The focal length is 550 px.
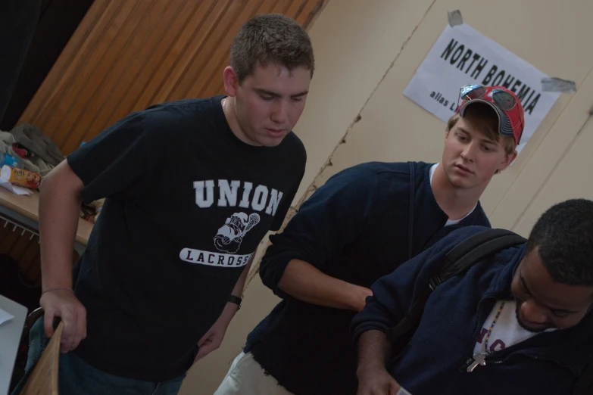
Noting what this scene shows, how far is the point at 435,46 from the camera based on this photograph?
2590 mm

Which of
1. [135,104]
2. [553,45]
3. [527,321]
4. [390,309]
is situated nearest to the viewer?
[527,321]

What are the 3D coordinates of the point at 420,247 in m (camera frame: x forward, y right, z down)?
(1.72, 0.39, 0.16)

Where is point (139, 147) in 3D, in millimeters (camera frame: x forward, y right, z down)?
(1364, -391, -126)

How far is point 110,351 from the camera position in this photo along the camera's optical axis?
1428 millimetres

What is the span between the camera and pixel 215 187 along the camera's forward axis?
1.47 m

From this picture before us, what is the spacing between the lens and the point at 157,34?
317cm

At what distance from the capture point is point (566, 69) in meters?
2.51

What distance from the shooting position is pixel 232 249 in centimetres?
154

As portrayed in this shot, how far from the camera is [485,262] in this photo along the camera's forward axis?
1397 millimetres

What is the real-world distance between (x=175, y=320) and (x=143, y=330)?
89 millimetres

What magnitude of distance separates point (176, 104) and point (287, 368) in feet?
2.84

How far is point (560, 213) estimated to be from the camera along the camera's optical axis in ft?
4.02

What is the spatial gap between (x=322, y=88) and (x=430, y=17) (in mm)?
648

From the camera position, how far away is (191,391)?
2.91 meters

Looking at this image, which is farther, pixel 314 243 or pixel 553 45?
pixel 553 45

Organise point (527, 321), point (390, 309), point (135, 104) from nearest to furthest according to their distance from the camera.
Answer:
point (527, 321) → point (390, 309) → point (135, 104)

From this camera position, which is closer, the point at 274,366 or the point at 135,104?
the point at 274,366

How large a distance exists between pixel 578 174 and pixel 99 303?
2173mm

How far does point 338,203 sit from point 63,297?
2.69 feet

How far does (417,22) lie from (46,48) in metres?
2.24

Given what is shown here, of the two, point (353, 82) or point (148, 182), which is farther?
point (353, 82)

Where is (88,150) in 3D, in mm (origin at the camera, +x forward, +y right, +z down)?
(1358, -518, -118)
